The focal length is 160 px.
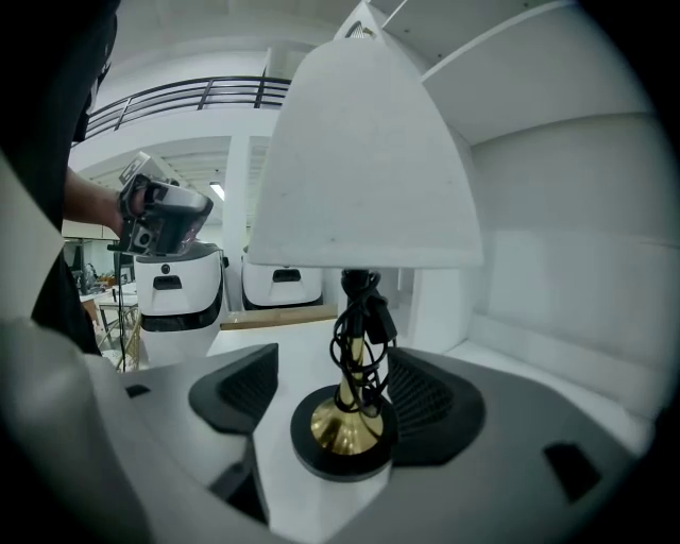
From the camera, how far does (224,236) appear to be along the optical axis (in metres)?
1.365

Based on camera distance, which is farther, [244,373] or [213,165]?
[213,165]

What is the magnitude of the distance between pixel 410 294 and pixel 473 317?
235 millimetres

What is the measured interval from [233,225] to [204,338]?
1124 millimetres

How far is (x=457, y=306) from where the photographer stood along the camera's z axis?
266 millimetres

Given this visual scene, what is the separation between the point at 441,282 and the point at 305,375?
0.276 m

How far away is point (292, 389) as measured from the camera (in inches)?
8.26

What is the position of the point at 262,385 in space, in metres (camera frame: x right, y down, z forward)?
(-0.042, 0.063, 0.072)

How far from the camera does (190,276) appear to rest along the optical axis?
0.664m

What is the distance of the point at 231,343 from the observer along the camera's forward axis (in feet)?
1.036

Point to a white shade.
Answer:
(360, 160)

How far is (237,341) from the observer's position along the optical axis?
12.98 inches

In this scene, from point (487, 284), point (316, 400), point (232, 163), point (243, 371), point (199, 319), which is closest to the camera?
point (243, 371)

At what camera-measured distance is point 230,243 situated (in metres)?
1.387

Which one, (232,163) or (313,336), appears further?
(232,163)

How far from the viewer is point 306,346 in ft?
1.119

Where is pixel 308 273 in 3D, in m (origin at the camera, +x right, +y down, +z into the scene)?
(-0.197, 0.020, 0.989)

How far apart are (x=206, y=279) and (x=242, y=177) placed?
3.993 feet

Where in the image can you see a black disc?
(328, 462)
